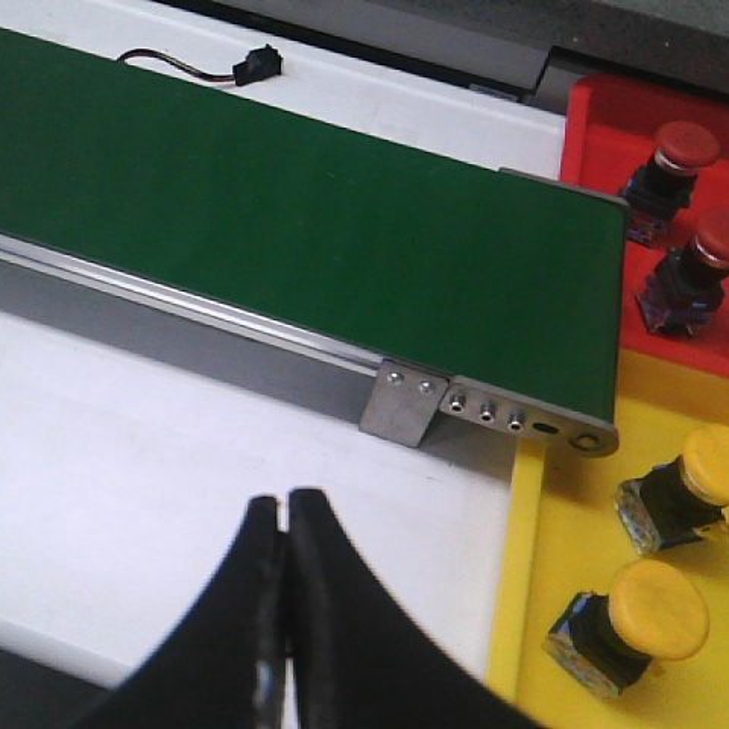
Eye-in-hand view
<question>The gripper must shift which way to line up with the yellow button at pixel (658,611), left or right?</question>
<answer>right</answer>
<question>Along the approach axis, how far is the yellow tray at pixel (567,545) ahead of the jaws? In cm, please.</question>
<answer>22.4 cm</answer>
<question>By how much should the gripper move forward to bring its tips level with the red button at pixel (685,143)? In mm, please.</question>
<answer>369 mm</answer>
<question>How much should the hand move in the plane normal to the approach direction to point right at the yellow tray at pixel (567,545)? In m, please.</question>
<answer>right 0.140 m, down 0.156 m</answer>
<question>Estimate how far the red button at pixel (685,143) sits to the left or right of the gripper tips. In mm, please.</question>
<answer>right 237 mm</answer>
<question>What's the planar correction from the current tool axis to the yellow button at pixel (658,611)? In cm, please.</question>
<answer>right 14.1 cm, down 12.5 cm</answer>
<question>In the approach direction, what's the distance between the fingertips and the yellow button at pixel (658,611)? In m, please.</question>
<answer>0.138 m</answer>
